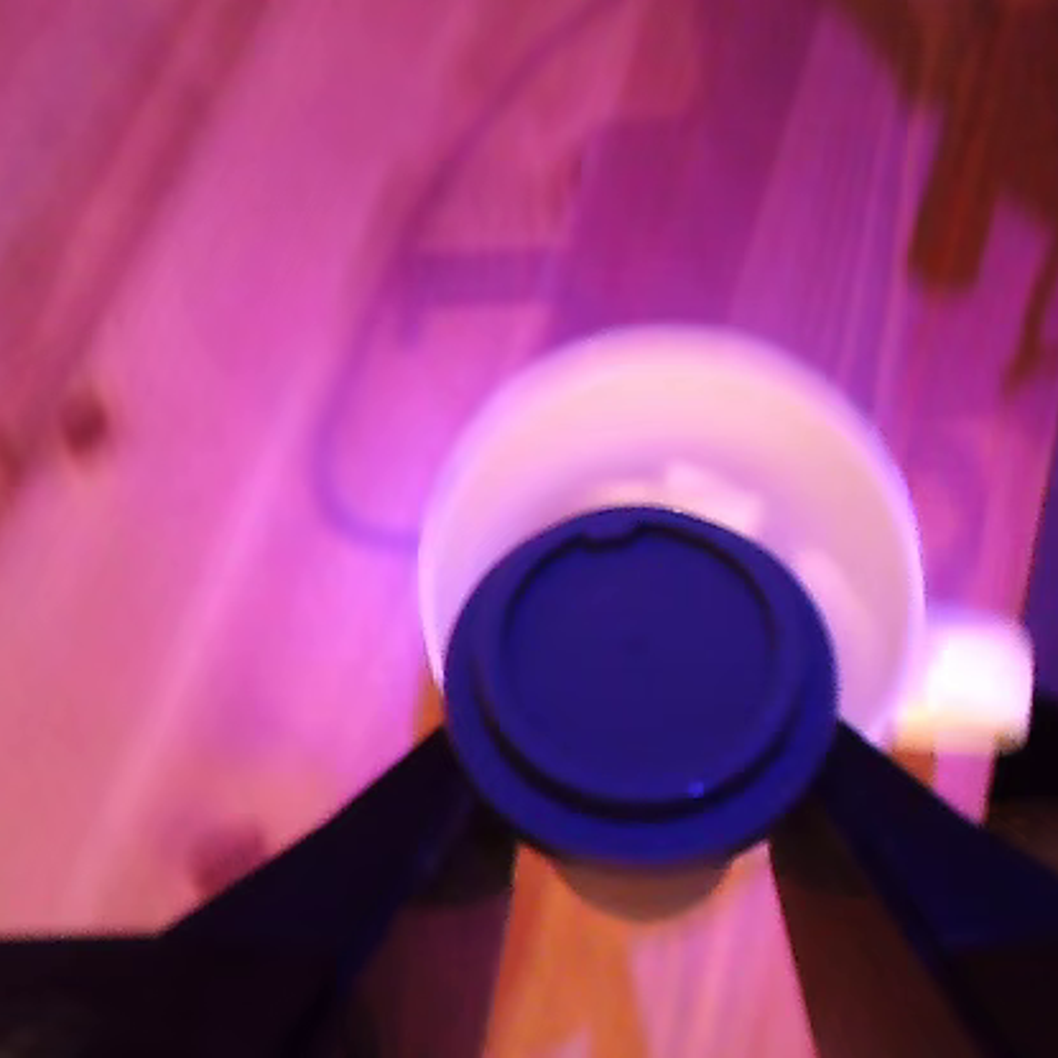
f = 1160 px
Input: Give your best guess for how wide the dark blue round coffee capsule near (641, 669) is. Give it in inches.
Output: 1.2 in
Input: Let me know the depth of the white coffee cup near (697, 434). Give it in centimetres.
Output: 23.4 cm
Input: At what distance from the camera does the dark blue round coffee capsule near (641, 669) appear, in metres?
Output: 0.088 m
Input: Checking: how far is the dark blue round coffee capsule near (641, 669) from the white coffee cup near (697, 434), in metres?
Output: 0.148 m
